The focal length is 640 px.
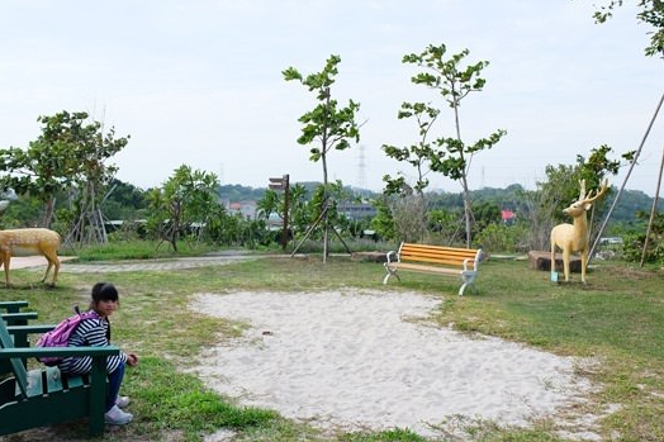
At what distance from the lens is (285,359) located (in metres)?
5.67

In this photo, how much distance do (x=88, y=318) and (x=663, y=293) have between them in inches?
353

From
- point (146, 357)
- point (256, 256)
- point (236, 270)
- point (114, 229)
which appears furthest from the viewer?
point (114, 229)

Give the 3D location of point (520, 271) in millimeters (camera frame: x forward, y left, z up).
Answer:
(12769, -3676, -994)

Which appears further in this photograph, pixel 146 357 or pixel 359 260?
pixel 359 260

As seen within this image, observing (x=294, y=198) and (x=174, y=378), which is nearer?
(x=174, y=378)

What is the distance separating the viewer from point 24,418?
3.46 m

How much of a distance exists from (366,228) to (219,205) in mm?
4124

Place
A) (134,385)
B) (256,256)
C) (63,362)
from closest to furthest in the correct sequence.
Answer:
1. (63,362)
2. (134,385)
3. (256,256)

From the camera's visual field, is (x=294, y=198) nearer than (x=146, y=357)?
No

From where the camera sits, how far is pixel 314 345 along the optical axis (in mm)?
6234

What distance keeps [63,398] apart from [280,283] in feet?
23.2

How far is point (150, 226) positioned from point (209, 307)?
861cm

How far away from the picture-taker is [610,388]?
5.03 m

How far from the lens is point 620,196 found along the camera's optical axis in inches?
494

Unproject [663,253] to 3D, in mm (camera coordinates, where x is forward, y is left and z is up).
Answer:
(14150, -7088, -708)

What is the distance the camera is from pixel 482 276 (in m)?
11.9

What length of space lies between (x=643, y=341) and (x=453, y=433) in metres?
3.64

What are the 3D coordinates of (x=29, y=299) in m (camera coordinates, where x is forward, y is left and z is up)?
(8.03, 3.90, -1.01)

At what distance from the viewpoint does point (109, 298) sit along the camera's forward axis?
3.85m

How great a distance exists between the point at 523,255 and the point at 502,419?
12471 mm

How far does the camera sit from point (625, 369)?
5.60 metres

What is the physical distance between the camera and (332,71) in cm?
1460
